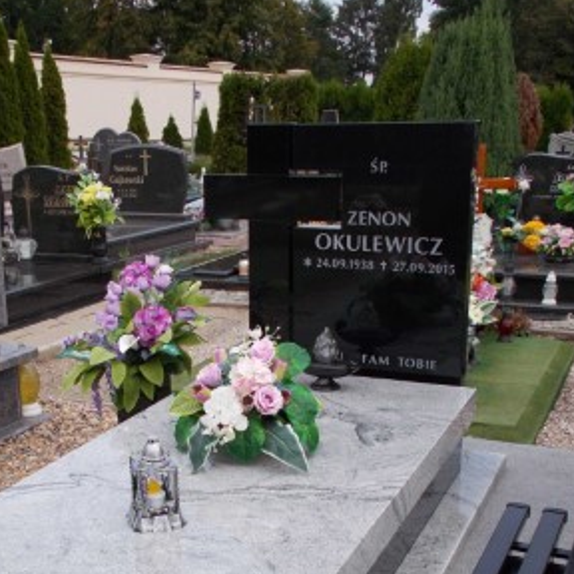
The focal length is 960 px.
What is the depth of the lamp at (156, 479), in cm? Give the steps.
Endpoints: (149, 438), (160, 528)
Actual size ≈ 23.2 cm
Size in the image = √((160 - 149)² + (528 - 438)²) = 91 px
Distance = focal length × actual size / size in the image = 960 × 23.2 / 91 = 244.7 cm
